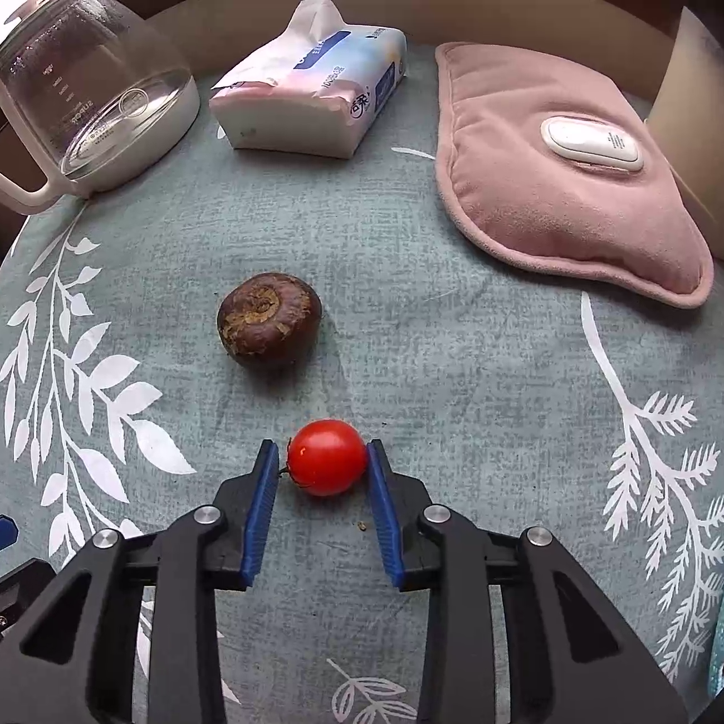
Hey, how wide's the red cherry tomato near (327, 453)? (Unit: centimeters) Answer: about 2.7 centimeters
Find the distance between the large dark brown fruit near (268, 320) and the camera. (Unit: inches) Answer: about 5.0 inches
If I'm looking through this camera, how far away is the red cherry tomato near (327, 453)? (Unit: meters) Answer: about 0.110 meters
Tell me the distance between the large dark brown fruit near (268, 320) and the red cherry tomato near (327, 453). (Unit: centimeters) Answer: about 5.4 centimeters
